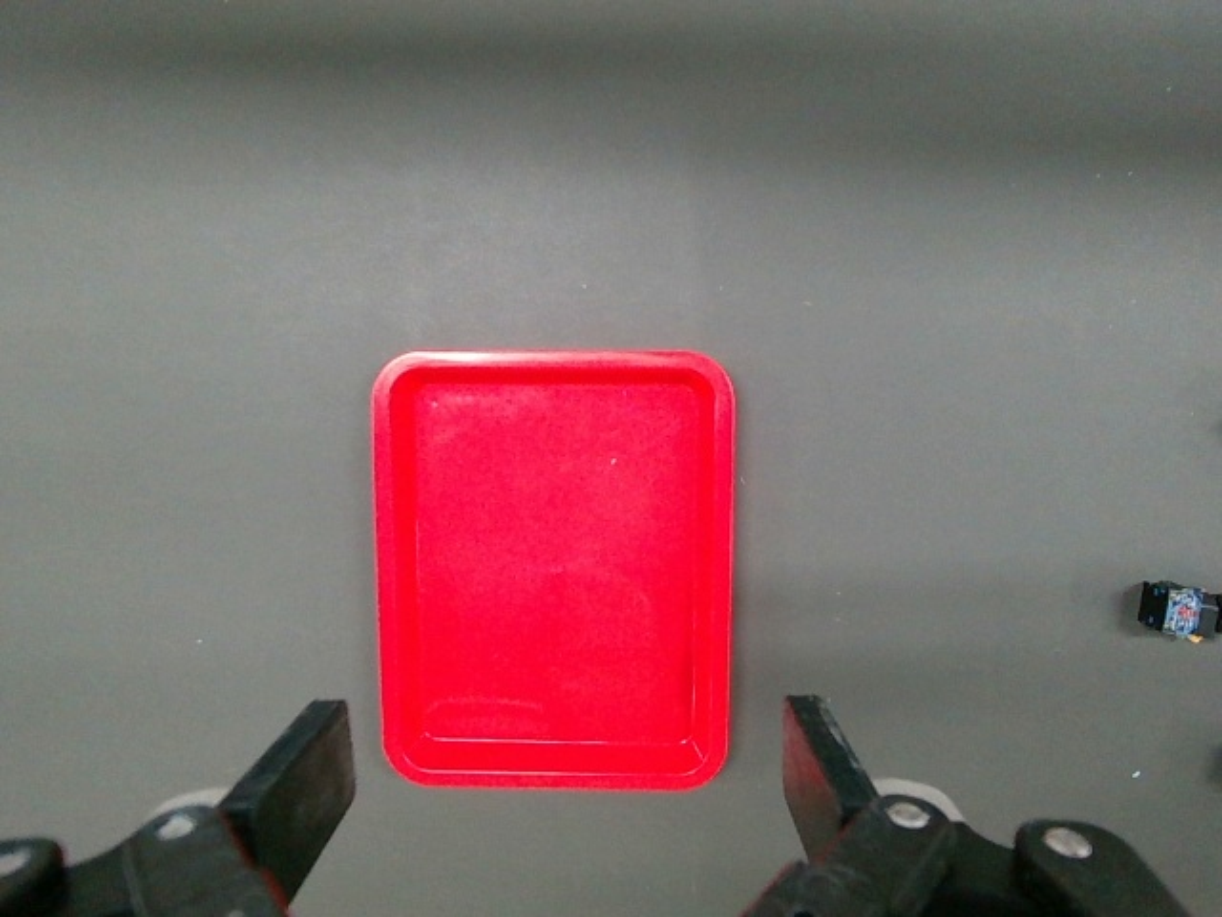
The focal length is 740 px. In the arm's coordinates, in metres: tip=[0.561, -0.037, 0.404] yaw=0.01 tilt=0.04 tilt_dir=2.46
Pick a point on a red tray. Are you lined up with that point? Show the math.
Red tray: at (556, 562)
Where the gripper would land: (622, 515)
Offset right in the picture ~ -0.051 m
Offset up in the picture ~ -0.035 m
Picture right, in the arm's axes = (cos(yaw), sin(yaw)) = (cos(0.01), sin(0.01)) = (1.000, 0.010)
Picture up, in the arm's axes = (-sin(yaw), cos(yaw)) = (-0.010, 1.000)
Move = offset right * picture right + offset up * picture up = -0.051 * (1.000, 0.010) + (-0.035) * (-0.010, 1.000) = (-0.051, -0.036) m
Goal = tip + move = (0.561, -0.037) + (-0.051, -0.036) = (0.510, -0.073) m
Distance to move = sqrt((-0.051)**2 + (-0.036)**2) = 0.062 m
Lined up (within 0.02 m)? 0.062 >= 0.02, so no
